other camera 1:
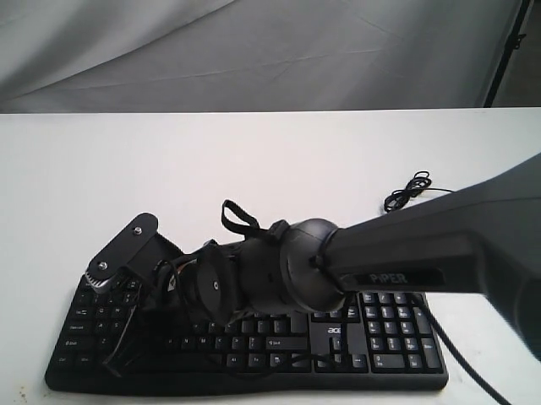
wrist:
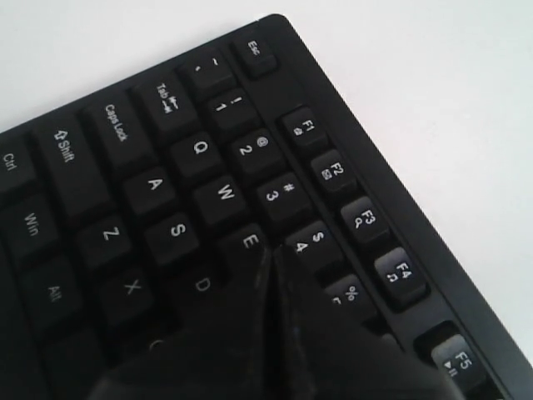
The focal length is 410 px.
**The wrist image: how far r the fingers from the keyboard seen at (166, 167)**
2.3 inches

